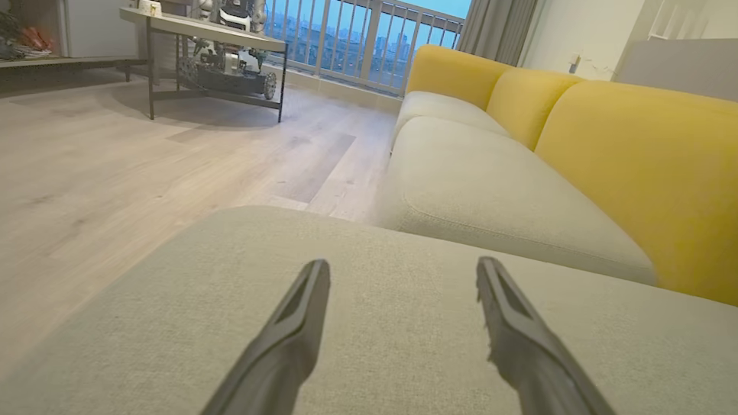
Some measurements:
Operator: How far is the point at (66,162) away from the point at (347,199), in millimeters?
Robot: 982
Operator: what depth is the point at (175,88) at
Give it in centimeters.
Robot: 257.6
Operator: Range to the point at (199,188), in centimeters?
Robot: 138.4
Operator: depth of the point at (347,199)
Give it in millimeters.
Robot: 1550
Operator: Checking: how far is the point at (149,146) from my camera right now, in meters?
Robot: 1.628
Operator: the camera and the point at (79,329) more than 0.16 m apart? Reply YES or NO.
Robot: YES
